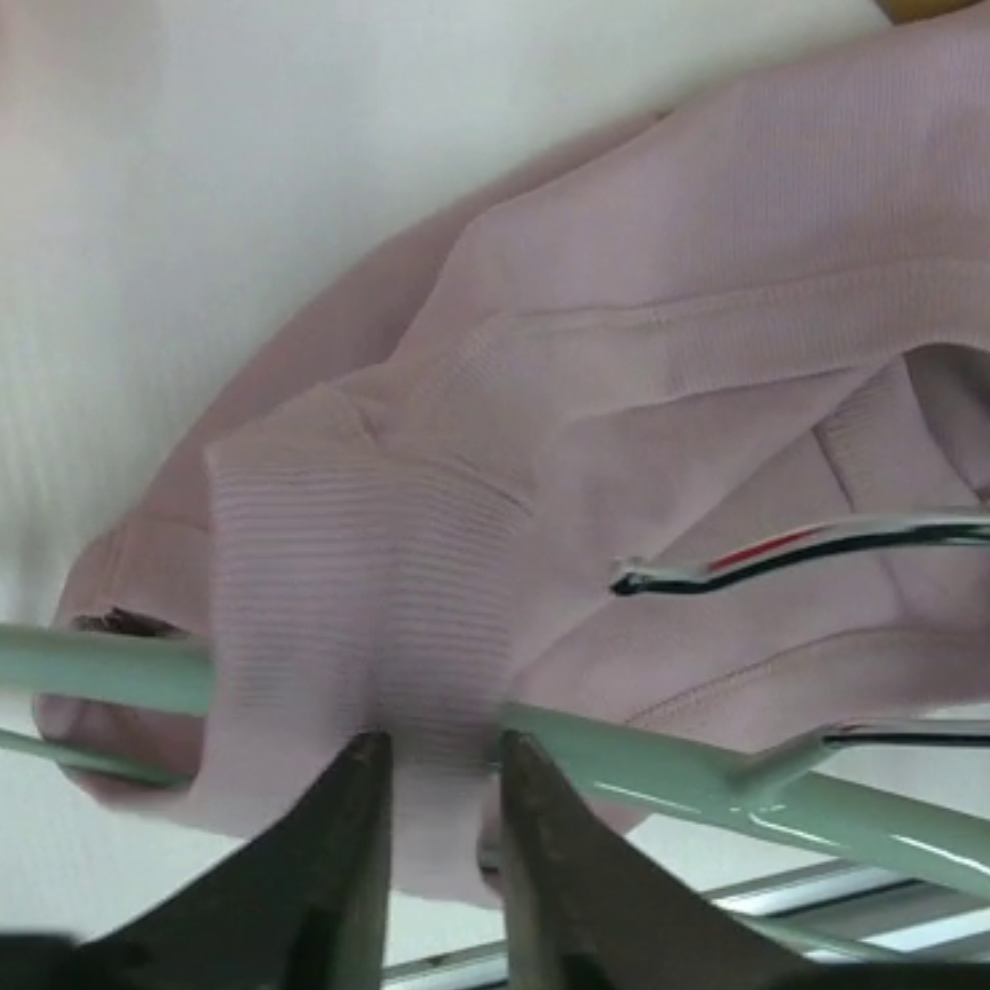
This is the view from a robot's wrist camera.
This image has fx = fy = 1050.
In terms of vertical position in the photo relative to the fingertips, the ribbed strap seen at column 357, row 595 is further up.
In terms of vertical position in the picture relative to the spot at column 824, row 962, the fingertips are further up.
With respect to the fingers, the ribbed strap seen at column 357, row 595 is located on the left.
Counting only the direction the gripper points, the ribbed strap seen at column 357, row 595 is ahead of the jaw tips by 0.021 m.
